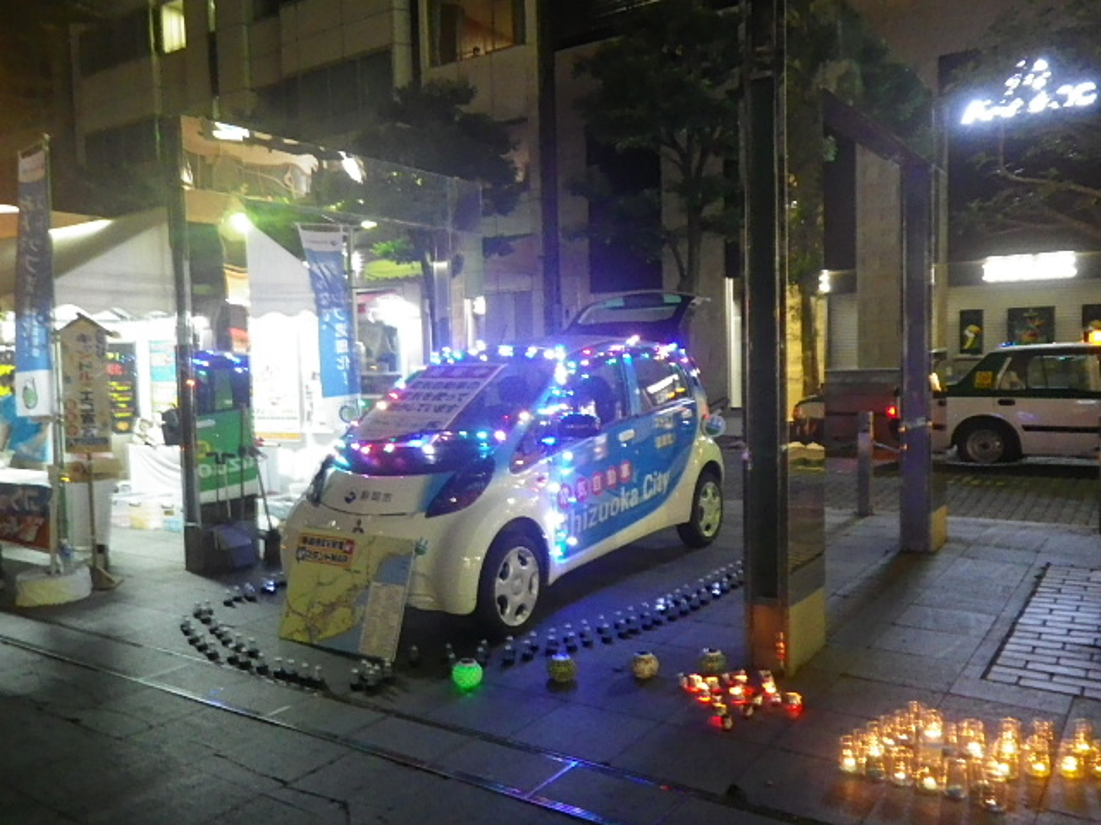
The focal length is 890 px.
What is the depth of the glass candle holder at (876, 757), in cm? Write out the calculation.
Opposite edges: (875, 734), (875, 779)
True span ≈ 15.2 cm
Span in the image = 779 - 734 = 45 px
Distance from the camera = focal length · true span / span in the image = 890 · 15.2 / 45 = 300.6 cm
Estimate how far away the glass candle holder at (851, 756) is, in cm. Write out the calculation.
Opposite edges: (846, 734), (850, 773)
True span ≈ 13.2 cm
Span in the image = √((850 - 846)² + (773 - 734)²) = 39 px
Distance from the camera = focal length · true span / span in the image = 890 · 13.2 / 39 = 301.2 cm
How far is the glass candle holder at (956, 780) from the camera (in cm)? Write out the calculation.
Opposite edges: (958, 757), (956, 798)
True span ≈ 12.9 cm
Span in the image = √((958 - 956)² + (798 - 757)²) = 41 px
Distance from the camera = focal length · true span / span in the image = 890 · 12.9 / 41 = 280.0 cm
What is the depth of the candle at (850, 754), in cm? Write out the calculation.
Opposite edges: (847, 734), (850, 773)
True span ≈ 13.2 cm
Span in the image = √((850 - 847)² + (773 - 734)²) = 39 px
Distance from the camera = focal length · true span / span in the image = 890 · 13.2 / 39 = 301.2 cm
